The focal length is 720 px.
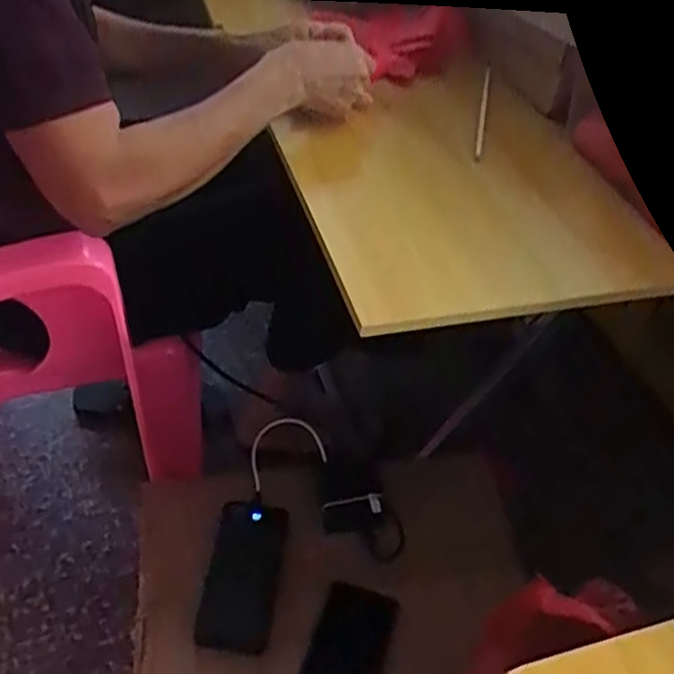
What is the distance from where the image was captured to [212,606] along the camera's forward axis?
749 mm

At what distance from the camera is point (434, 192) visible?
0.742 meters

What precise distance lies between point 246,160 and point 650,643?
573 millimetres

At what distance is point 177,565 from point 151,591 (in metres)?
0.036

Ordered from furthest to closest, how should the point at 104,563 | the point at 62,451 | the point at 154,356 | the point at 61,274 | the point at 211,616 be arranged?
the point at 62,451 > the point at 104,563 > the point at 154,356 > the point at 211,616 > the point at 61,274

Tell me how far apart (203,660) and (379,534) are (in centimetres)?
22.4

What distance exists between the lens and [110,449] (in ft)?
3.671

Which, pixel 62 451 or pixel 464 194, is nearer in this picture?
pixel 464 194

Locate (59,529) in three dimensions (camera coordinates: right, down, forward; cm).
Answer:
(-38.0, 26.3, 98.7)

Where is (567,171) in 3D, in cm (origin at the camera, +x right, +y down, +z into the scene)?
(25.4, -18.2, 79.3)

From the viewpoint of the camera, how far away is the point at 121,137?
24.61 inches

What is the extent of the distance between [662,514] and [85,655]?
31.98 inches

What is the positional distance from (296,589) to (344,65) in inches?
21.74

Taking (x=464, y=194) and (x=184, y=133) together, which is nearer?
(x=184, y=133)

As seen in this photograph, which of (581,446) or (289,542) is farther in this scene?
(581,446)

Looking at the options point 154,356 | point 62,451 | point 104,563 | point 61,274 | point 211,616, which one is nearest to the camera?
point 61,274

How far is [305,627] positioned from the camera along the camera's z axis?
2.449 feet

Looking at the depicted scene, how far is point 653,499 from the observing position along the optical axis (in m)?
1.050

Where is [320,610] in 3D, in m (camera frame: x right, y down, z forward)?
(-0.017, 0.289, 0.761)

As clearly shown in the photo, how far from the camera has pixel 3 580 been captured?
3.060 ft

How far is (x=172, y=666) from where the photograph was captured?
70.6cm

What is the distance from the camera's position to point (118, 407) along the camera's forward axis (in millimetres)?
1160

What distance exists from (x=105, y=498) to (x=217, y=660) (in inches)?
16.04
